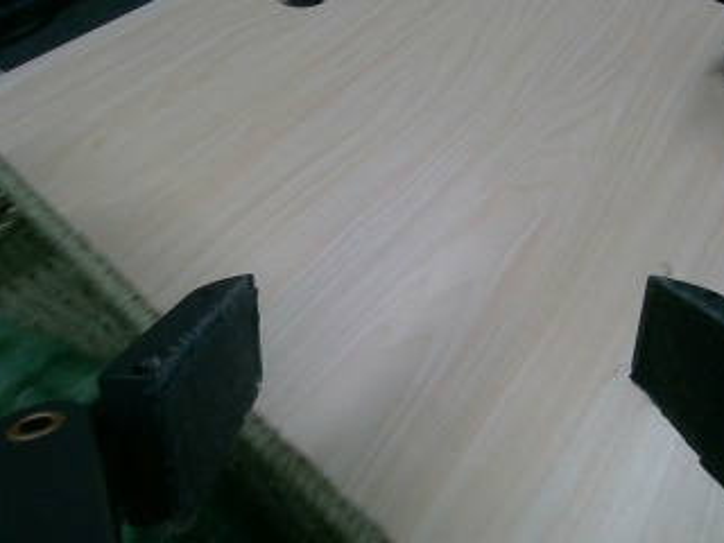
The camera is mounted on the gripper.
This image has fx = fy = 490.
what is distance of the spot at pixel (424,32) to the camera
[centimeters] 41 cm.
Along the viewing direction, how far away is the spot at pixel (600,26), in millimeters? 412 mm.
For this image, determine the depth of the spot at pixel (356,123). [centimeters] 35 cm.
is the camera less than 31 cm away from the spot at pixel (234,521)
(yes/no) Yes.
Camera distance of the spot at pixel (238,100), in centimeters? 36 cm.
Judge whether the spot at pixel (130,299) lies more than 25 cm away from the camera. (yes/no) No.
